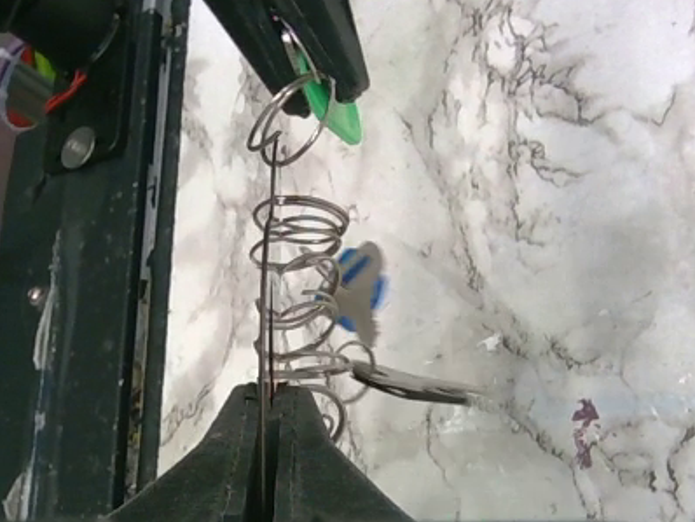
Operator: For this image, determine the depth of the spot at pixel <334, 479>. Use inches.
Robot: roughly 3.6 in
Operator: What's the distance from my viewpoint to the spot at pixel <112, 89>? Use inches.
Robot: roughly 17.7 in
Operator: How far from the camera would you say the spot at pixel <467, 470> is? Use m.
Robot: roughly 0.268 m
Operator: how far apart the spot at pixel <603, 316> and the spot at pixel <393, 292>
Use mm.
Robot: roughly 89 mm
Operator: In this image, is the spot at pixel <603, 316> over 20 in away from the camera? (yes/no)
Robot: no
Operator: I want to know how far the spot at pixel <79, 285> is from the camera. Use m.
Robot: roughly 0.413 m
